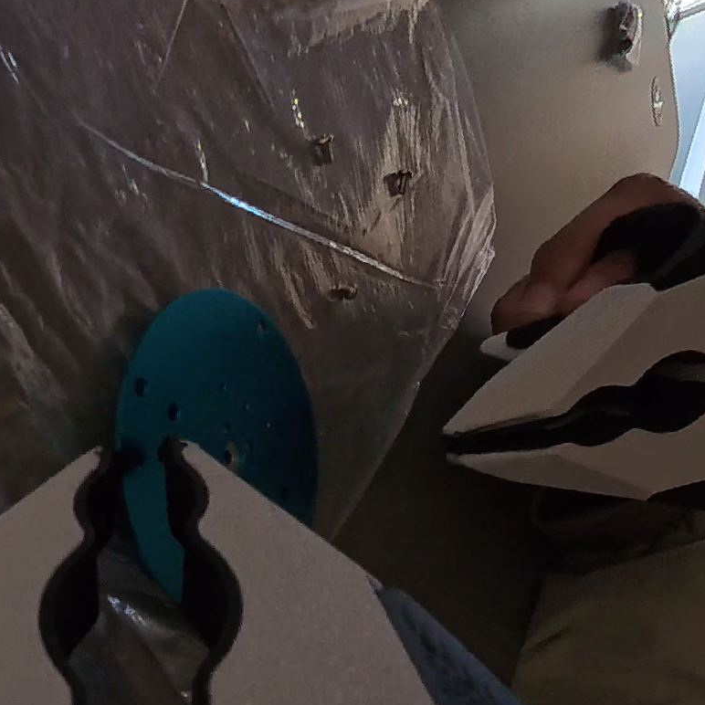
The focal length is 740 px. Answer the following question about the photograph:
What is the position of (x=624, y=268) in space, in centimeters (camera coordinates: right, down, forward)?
(7.6, -2.0, 26.6)

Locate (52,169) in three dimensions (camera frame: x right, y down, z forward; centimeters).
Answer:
(-6.0, -3.6, 14.8)

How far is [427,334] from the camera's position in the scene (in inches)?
11.68

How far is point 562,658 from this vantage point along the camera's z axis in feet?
1.142

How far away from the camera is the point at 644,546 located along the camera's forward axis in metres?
0.389

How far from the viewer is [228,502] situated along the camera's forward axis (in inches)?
4.36

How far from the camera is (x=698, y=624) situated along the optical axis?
33.9 cm

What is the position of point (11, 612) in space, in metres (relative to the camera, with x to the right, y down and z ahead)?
(-0.041, 0.031, 0.079)

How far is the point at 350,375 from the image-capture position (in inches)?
9.61

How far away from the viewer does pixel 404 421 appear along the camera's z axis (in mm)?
269

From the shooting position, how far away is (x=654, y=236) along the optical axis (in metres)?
0.261

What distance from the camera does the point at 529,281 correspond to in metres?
0.280
